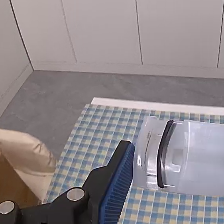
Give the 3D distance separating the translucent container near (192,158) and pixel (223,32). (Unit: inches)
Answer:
The distance is about 50.5 inches.
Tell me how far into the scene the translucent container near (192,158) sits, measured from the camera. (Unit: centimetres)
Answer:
The camera is 10.4 centimetres from the translucent container near (192,158).
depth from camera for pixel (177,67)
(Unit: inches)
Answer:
Approximately 56.6 inches.
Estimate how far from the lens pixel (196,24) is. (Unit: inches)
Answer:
Roughly 47.1 inches from the viewpoint.
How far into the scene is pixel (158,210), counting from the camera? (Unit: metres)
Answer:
Roughly 0.514 metres from the viewpoint.
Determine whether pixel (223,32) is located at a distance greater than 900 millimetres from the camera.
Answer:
Yes
